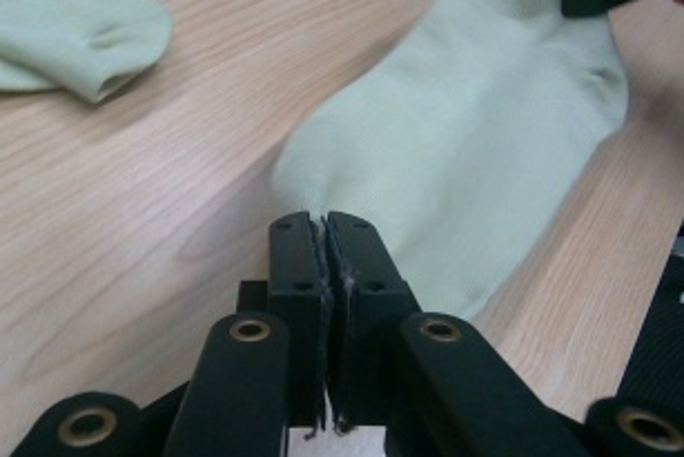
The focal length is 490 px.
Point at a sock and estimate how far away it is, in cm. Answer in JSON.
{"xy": [444, 150], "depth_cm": 15.5}
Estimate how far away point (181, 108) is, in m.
0.173
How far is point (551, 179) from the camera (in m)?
0.155
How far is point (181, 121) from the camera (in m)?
0.169
